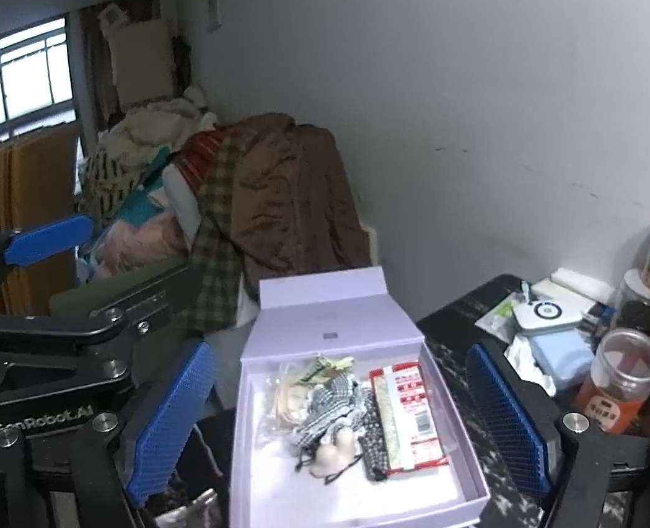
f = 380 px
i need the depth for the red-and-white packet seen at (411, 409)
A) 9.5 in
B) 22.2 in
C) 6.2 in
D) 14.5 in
D) 14.5 in
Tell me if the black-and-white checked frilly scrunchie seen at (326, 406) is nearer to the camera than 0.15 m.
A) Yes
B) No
B) No
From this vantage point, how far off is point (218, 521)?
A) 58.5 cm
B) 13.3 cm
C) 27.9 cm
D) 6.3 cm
C) 27.9 cm
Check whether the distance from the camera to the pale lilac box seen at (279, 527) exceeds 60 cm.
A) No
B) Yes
A) No
